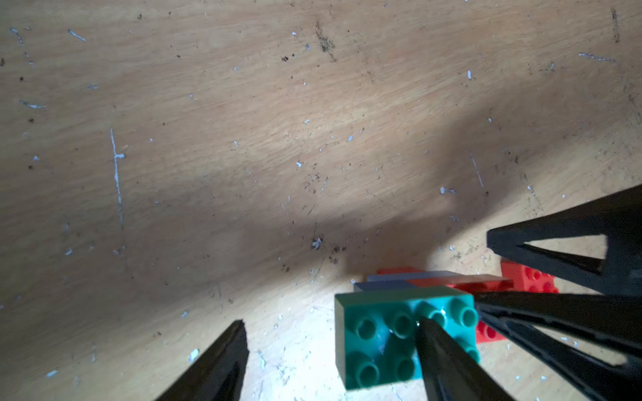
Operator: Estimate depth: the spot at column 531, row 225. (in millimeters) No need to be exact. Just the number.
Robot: 134
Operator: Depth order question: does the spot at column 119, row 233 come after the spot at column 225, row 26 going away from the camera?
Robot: no
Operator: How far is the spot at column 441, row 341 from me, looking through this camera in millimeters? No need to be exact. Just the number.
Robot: 74
